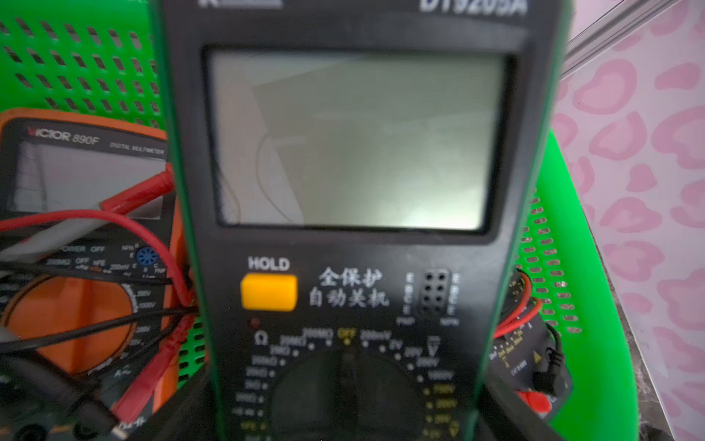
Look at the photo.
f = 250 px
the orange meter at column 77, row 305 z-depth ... 10.5cm.
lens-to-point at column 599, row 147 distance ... 39.7cm.
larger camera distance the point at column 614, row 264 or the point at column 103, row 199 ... The point at column 614, row 264.
